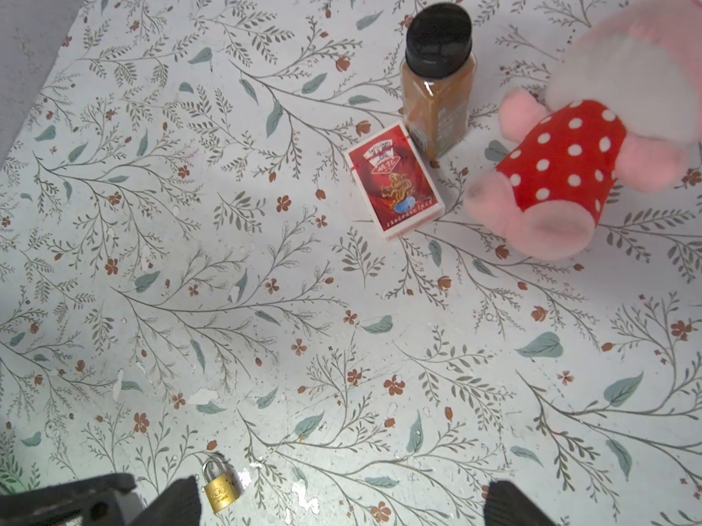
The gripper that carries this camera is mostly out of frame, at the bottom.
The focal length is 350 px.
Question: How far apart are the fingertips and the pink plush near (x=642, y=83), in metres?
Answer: Close to 0.292 metres.

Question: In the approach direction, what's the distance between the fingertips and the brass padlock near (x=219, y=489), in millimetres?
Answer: I'd say 147 millimetres.

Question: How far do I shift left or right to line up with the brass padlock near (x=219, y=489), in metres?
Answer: Best guess: 0.108 metres left.

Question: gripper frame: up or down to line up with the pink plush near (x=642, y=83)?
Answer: Move up.

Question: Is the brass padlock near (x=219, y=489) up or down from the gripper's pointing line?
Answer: Go down.

